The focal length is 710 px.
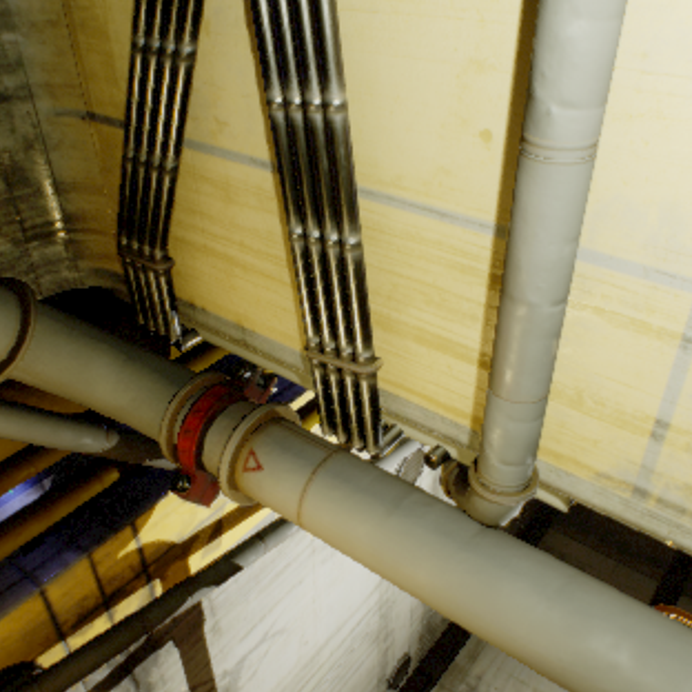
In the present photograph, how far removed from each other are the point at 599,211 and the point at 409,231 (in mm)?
862

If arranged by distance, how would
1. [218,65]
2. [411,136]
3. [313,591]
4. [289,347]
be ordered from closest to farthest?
1. [411,136]
2. [218,65]
3. [289,347]
4. [313,591]

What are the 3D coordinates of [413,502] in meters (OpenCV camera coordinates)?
(0.34, 0.79, 3.52)

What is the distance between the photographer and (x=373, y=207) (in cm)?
324

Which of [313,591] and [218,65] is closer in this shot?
[218,65]

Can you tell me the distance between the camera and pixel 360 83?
2989 mm

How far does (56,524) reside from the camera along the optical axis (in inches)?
246

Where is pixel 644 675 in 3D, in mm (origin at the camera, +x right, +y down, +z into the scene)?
(1202, 1333, 2797)

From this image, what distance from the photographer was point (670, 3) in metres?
2.18

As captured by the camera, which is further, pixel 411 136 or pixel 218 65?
pixel 218 65

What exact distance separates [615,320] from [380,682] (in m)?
12.7

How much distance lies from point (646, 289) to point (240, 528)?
6116mm

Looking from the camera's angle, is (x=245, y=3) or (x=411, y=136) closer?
(x=411, y=136)

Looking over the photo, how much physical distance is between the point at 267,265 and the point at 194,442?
110 cm

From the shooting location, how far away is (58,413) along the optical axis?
4.96 meters

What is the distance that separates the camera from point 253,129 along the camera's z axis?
3.49 m

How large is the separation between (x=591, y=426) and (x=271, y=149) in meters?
1.96

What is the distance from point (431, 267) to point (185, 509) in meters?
4.65

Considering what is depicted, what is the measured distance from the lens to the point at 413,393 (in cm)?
362

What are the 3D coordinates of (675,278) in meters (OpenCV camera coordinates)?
(1.16, -0.23, 2.52)

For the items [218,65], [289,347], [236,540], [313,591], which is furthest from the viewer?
[313,591]

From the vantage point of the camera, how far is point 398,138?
299cm

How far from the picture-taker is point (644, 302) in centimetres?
263
